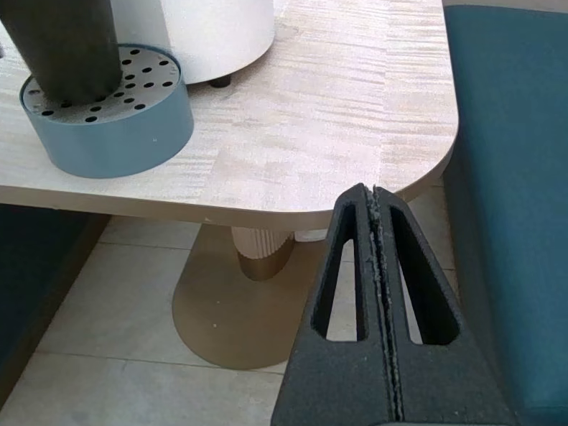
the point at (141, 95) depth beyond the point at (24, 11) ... 5.5cm
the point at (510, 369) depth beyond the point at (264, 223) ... 23.6cm
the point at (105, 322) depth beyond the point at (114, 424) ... 17.1cm
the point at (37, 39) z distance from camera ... 32.0cm
